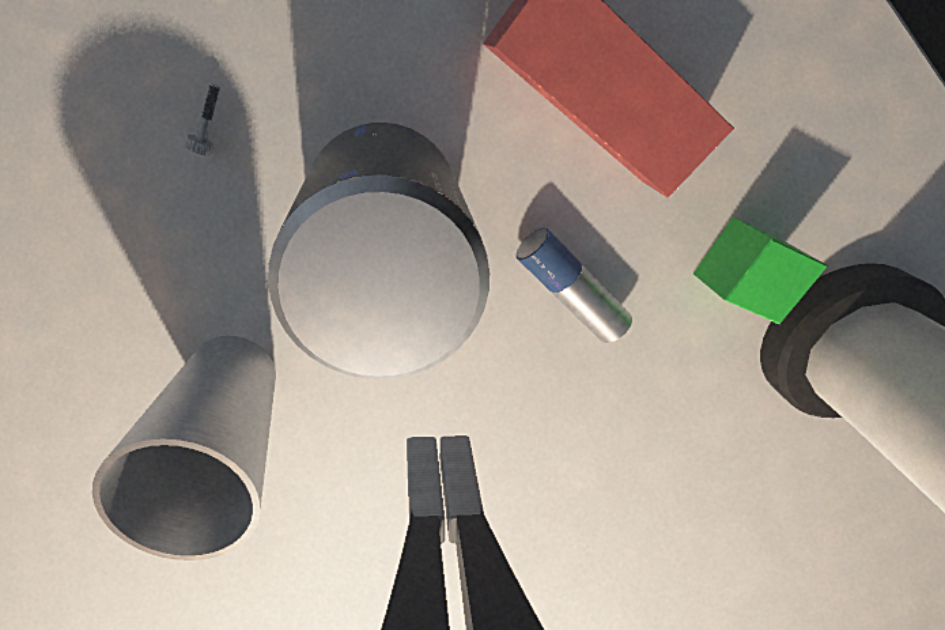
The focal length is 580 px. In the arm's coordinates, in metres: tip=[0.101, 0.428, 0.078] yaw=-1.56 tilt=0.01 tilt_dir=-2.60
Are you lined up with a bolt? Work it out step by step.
Bolt: pixel (204, 125)
Where the gripper would land: (427, 366)
Gap right in the picture ~ -0.093 m
Gap up in the picture ~ 0.069 m
Picture right, in the arm's axes = (cos(yaw), sin(yaw)) = (cos(-1.56), sin(-1.56)) = (0.011, -1.000)
Picture up, in the arm's axes = (-sin(yaw), cos(yaw)) = (1.000, 0.011)
Move = gap right * picture right + gap up * picture up = -0.093 * (0.011, -1.000) + 0.069 * (1.000, 0.011) = (0.068, 0.094) m
New position = tip + move = (0.101, 0.428) + (0.068, 0.094) = (0.169, 0.522) m
Distance to move = sqrt(0.068**2 + 0.094**2) = 0.116 m
Lined up (within 0.02 m)? 0.116 >= 0.02, so no
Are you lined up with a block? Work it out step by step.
Block: pixel (611, 86)
Where the gripper would land: (427, 366)
Gap right in the picture ~ 0.081 m
Gap up in the picture ~ 0.082 m
Picture right, in the arm's axes = (cos(yaw), sin(yaw)) = (cos(-1.56), sin(-1.56)) = (0.011, -1.000)
Picture up, in the arm's axes = (-sin(yaw), cos(yaw)) = (1.000, 0.011)
Move = gap right * picture right + gap up * picture up = 0.081 * (0.011, -1.000) + 0.082 * (1.000, 0.011) = (0.083, -0.080) m
New position = tip + move = (0.101, 0.428) + (0.083, -0.080) = (0.184, 0.348) m
Distance to move = sqrt(0.083**2 + (-0.080)**2) = 0.115 m
Lined up (within 0.02 m)? 0.115 >= 0.02, so no
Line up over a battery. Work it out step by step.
Battery: pixel (574, 285)
Where the gripper would land: (427, 366)
Gap right in the picture ~ 0.079 m
Gap up in the picture ~ -0.011 m (as if seen from straight overhead; perspective puts the point's pixel above the landing spot)
Picture right, in the arm's axes = (cos(yaw), sin(yaw)) = (cos(-1.56), sin(-1.56)) = (0.011, -1.000)
Picture up, in the arm's axes = (-sin(yaw), cos(yaw)) = (1.000, 0.011)
Move = gap right * picture right + gap up * picture up = 0.079 * (0.011, -1.000) + (-0.011) * (1.000, 0.011) = (-0.010, -0.079) m
New position = tip + move = (0.101, 0.428) + (-0.010, -0.079) = (0.091, 0.349) m
Distance to move = sqrt((-0.010)**2 + (-0.079)**2) = 0.080 m
Already lined up (within 0.02 m)? 0.080 >= 0.02, so no
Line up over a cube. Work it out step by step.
Cube: pixel (758, 271)
Where the gripper would land: (427, 366)
Gap right in the picture ~ 0.161 m
Gap up in the picture ~ -0.001 m
Picture right, in the arm's axes = (cos(yaw), sin(yaw)) = (cos(-1.56), sin(-1.56)) = (0.011, -1.000)
Picture up, in the arm's axes = (-sin(yaw), cos(yaw)) = (1.000, 0.011)
Move = gap right * picture right + gap up * picture up = 0.161 * (0.011, -1.000) + (-0.001) * (1.000, 0.011) = (0.001, -0.161) m
New position = tip + move = (0.101, 0.428) + (0.001, -0.161) = (0.102, 0.267) m
Distance to move = sqrt(0.001**2 + (-0.161)**2) = 0.161 m
Already lined up (within 0.02 m)? 0.161 >= 0.02, so no
